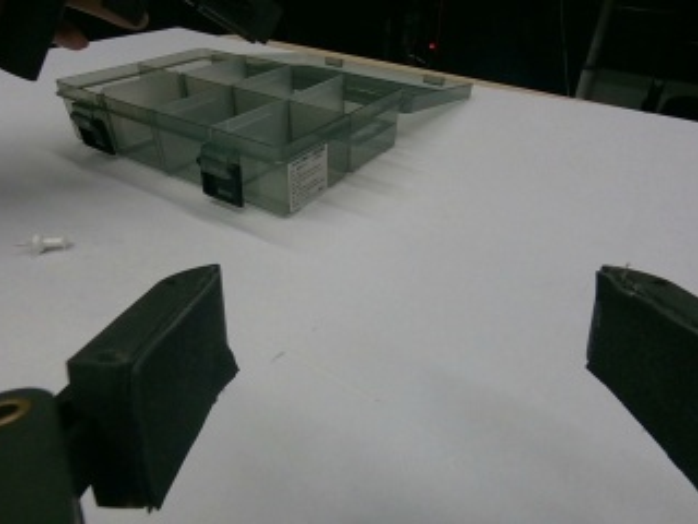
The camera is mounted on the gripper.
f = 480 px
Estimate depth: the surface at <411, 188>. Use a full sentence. The surface at <411, 188> has a depth from the camera of 290 mm.
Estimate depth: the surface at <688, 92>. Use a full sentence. The surface at <688, 92> has a depth from the camera of 1029 mm.
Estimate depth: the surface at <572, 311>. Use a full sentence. The surface at <572, 311> has a depth from the camera of 201 mm.
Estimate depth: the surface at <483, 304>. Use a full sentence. The surface at <483, 304> has a depth from the camera of 205 mm.
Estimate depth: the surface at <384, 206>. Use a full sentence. The surface at <384, 206> has a depth from the camera of 274 mm.
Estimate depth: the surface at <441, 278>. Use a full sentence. The surface at <441, 278> has a depth from the camera of 219 mm.
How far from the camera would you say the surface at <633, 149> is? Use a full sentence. By my estimate, the surface at <633, 149> is 344 mm from the camera.
